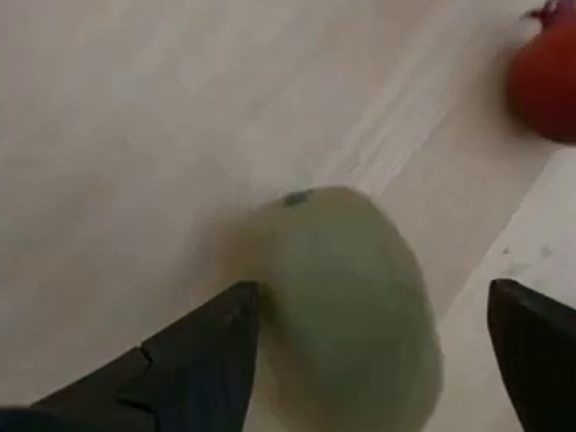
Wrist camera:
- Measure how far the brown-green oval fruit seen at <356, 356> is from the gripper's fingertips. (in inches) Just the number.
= 0.7
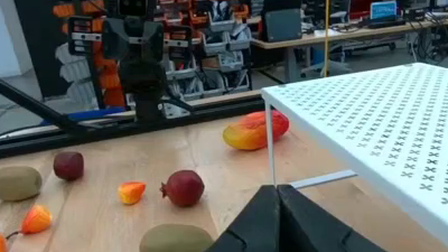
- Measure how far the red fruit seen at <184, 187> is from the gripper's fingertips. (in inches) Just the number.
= 13.9
